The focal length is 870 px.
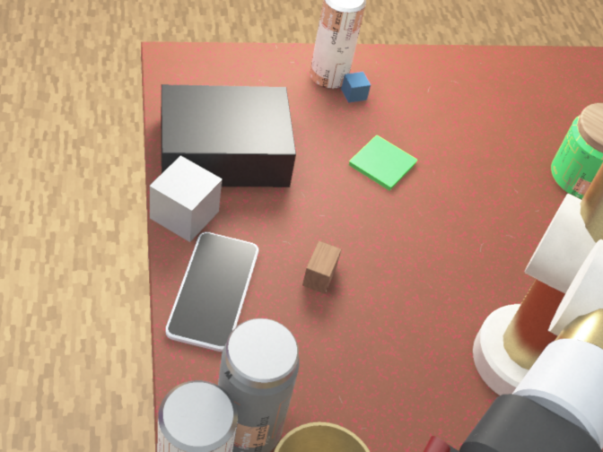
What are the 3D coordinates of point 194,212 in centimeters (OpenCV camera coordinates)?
(-11.7, -1.4, 94.4)

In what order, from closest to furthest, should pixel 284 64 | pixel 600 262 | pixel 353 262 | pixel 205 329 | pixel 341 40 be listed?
pixel 600 262 < pixel 205 329 < pixel 353 262 < pixel 341 40 < pixel 284 64

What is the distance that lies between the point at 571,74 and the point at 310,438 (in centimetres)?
73.4

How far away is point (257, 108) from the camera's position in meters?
1.043

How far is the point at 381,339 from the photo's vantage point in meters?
0.931

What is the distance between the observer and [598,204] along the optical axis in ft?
2.448

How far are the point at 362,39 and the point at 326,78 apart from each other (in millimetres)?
1360

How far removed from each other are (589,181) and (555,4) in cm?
178.9

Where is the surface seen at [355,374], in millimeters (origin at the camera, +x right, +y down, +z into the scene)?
(56, 154, 900)

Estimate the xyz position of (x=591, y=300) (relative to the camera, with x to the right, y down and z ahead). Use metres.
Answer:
(0.212, 0.055, 0.637)

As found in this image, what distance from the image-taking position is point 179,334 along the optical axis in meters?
0.891

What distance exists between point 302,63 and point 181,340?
0.475 m

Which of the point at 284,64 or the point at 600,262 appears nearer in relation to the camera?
the point at 600,262

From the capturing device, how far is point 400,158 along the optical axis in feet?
3.591

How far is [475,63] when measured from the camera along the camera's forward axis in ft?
4.082

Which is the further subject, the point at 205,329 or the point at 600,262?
the point at 205,329

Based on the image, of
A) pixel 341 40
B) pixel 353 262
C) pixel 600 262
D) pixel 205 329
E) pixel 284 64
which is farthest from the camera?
pixel 284 64

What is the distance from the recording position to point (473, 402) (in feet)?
2.947

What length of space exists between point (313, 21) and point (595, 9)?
35.58 inches

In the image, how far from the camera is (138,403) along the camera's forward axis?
1.673 m

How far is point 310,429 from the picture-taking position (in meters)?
0.771

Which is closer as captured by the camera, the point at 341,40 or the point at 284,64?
the point at 341,40

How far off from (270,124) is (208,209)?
0.437ft
